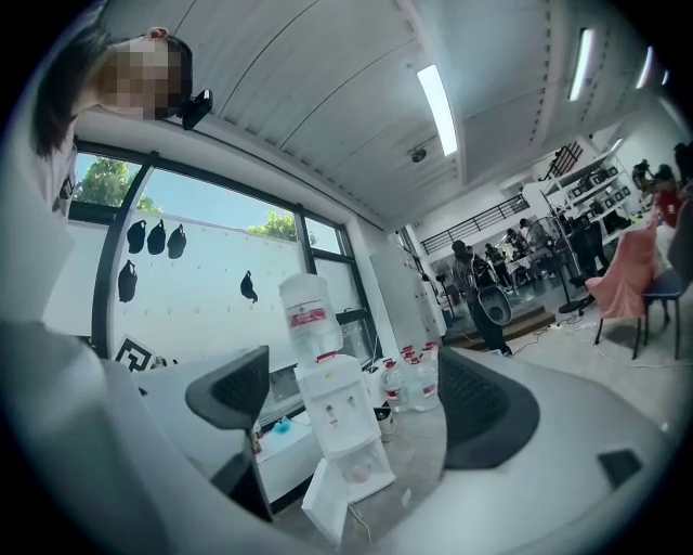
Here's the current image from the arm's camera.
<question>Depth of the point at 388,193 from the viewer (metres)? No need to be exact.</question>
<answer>2.77</answer>
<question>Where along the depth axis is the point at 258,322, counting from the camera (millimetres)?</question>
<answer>1217</answer>
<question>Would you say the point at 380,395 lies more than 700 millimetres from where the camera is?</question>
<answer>yep</answer>
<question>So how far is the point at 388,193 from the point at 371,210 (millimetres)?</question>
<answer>514</answer>
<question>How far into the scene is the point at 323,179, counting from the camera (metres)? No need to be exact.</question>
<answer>2.08</answer>
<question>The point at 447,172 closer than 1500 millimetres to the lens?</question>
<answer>nope</answer>
